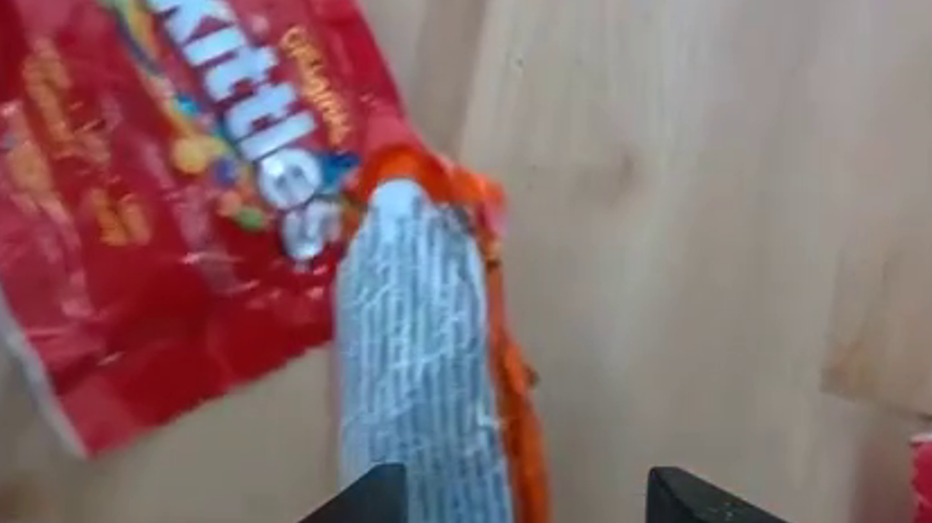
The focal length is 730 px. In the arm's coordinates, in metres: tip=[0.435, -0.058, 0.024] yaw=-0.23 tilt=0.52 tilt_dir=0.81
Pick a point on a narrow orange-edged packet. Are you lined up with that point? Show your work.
Narrow orange-edged packet: pixel (436, 409)
Spot straight below the gripper: (516, 494)
Offset right in the picture ≈ -0.013 m
Offset up in the picture ≈ 0.013 m
Picture right, in the arm's axes = (cos(yaw), sin(yaw)) = (cos(-0.23), sin(-0.23)) = (0.974, -0.228)
Picture up, in the arm's axes = (-sin(yaw), cos(yaw)) = (0.228, 0.974)
Move = offset right · picture right + offset up · picture up = -0.013 · (0.974, -0.228) + 0.013 · (0.228, 0.974) = (-0.010, 0.016) m
Target = tip + move = (0.435, -0.058) + (-0.010, 0.016) = (0.425, -0.042) m
Length of the move = √((-0.010)² + 0.016²) = 0.019 m
Lined up (within 0.02 m)? 0.019 < 0.02, so yes
